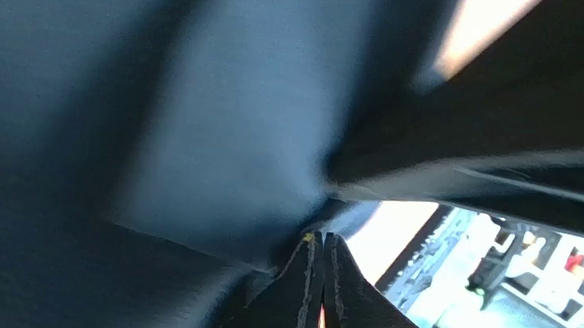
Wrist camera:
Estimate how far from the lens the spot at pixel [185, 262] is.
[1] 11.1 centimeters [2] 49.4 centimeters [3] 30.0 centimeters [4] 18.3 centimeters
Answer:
[1]
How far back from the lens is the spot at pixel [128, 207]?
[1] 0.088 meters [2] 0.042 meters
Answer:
[1]
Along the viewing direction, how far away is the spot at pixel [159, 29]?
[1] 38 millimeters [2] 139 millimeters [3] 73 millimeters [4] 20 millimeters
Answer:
[3]
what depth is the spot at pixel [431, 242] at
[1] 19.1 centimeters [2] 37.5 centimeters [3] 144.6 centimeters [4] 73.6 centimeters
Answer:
[2]
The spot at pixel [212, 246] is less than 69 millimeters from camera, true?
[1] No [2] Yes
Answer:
[1]
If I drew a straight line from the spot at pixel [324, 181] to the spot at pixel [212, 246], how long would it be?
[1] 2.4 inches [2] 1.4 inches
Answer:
[2]
